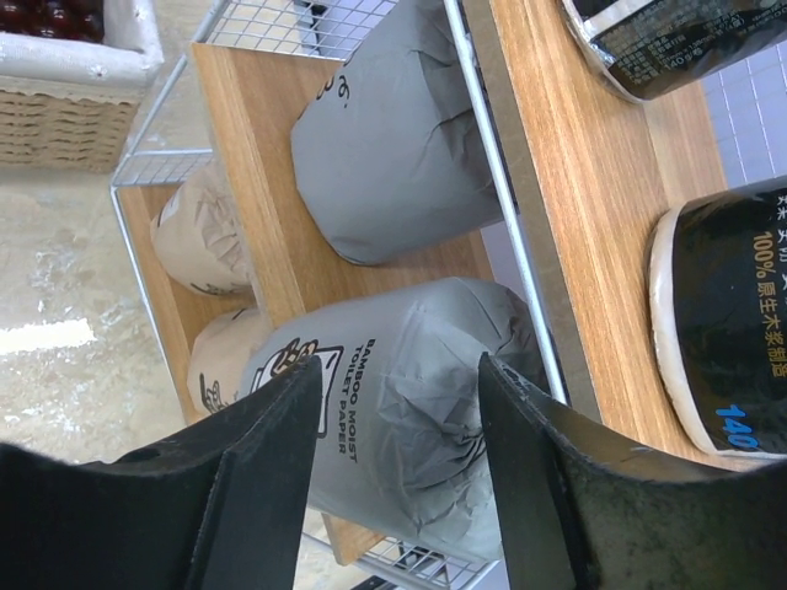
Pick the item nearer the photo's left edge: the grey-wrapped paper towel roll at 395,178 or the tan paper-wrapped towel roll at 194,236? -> the tan paper-wrapped towel roll
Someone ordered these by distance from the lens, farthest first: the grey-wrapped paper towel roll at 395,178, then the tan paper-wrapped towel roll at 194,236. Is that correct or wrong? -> wrong
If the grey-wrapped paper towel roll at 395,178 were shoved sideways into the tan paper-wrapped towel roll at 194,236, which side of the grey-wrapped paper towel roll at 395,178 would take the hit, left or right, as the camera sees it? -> left
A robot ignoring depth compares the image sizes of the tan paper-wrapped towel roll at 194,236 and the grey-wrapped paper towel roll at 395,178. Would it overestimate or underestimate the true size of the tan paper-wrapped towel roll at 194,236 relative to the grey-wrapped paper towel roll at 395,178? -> underestimate
